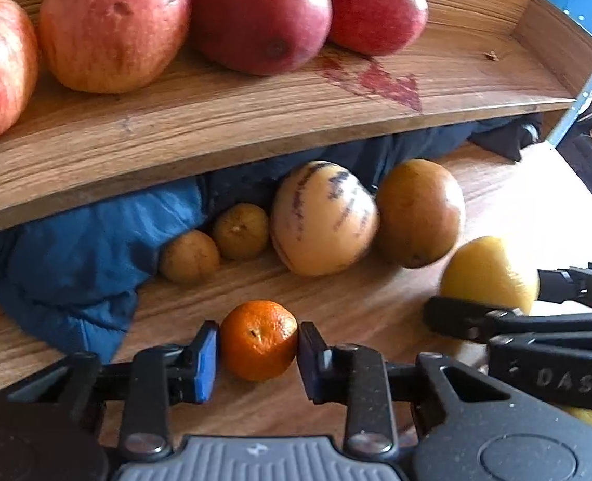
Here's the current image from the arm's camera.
Calculate the distance from the small round orange mandarin @ (259, 339) to the crumpled blue padded jacket @ (73, 262). Use centimetres. Use a full sentence.
=> The segment joining the small round orange mandarin @ (259, 339) and the crumpled blue padded jacket @ (73, 262) has a length of 8 cm.
How far into the scene is the small round orange mandarin @ (259, 339), counting from the camera? Use centimetres. Use a full sentence.
=> Seen from the camera, the small round orange mandarin @ (259, 339) lies at a depth of 13 cm.
Which one's further back, the crumpled blue padded jacket @ (73, 262) or the reddish stain @ (379, 81)? Use a full sentence.
=> Of the crumpled blue padded jacket @ (73, 262) and the reddish stain @ (379, 81), the one sitting further away is the reddish stain.
If I drew a straight line from the reddish stain @ (379, 81) to the surface at (133, 295), how long would it be? Use centimetres. Use a full sentence.
=> The distance of the reddish stain @ (379, 81) from the surface at (133, 295) is about 17 cm.
Depth-wise, the surface at (54, 285) or the surface at (65, 27): which comes first? Use a full sentence.
=> Between the surface at (54, 285) and the surface at (65, 27), the one that comes first in depth is the surface at (65, 27).
From the camera, how far is the surface at (120, 177)? Use centimetres. Use a full sentence.
=> Looking through the camera, the surface at (120, 177) is about 13 cm away.
What's the distance between the surface at (65, 27) and the surface at (256, 406)? Use centimetres. Use a full sentence.
=> A string stretched from the surface at (65, 27) to the surface at (256, 406) would measure 17 cm.
The surface at (133, 295) and the surface at (174, 159): which one is nearer to the camera? Use a full sentence.
=> Comparing the surface at (133, 295) with the surface at (174, 159), the nearer to the camera is the surface at (174, 159).
